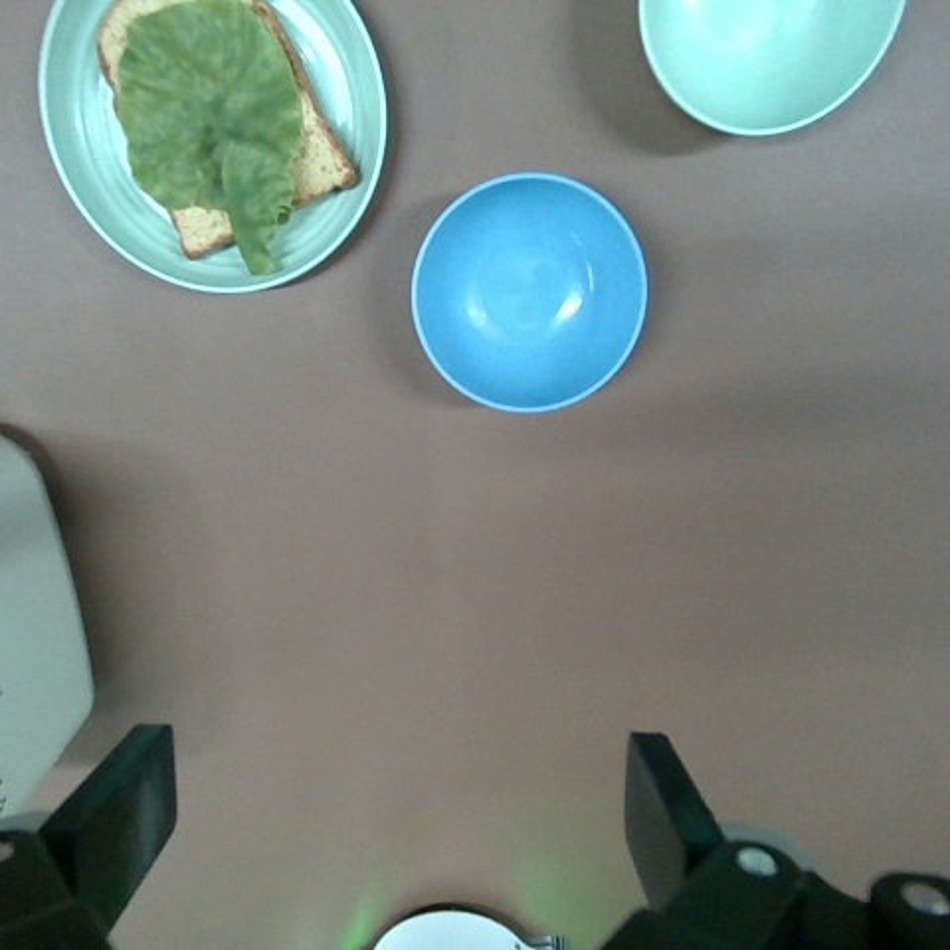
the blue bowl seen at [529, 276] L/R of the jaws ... right
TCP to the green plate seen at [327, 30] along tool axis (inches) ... 11.8
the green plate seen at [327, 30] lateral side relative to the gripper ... left
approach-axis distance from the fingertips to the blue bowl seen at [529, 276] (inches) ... 13.3
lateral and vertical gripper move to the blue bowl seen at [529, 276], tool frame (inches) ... right 2.4, up 6.5
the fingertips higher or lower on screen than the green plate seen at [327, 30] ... lower
